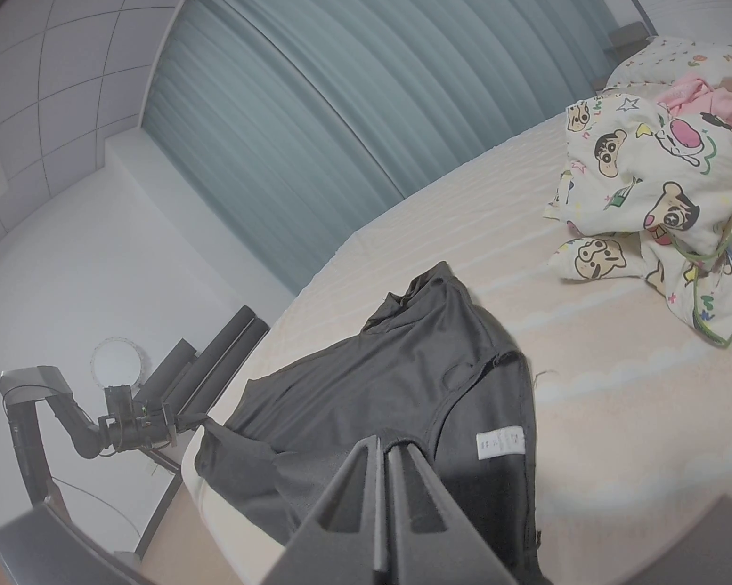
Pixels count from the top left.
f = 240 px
Question: distance camera pixel (x=238, y=132)
Spell it out.
Answer: one hundred sixty-three centimetres

Question: Give me the range from the camera to pixel (x=257, y=234). Spell it out.
Answer: two hundred twenty-four centimetres

Question: Which is farther out, pixel (x=212, y=264) or pixel (x=183, y=395)?
Answer: pixel (x=212, y=264)

